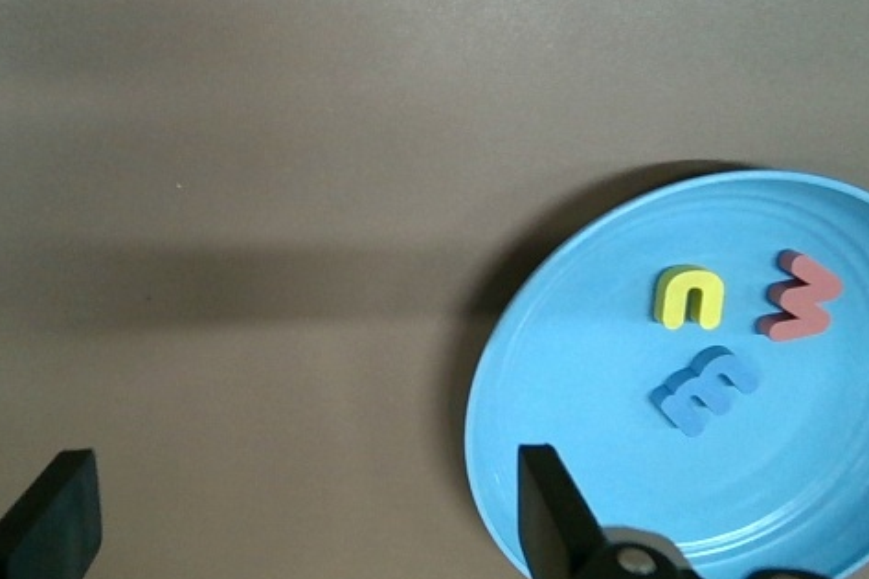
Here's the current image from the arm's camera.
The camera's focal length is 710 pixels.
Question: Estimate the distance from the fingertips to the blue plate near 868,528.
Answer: Roughly 0.266 metres.

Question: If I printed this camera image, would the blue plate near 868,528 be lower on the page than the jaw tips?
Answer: Yes.

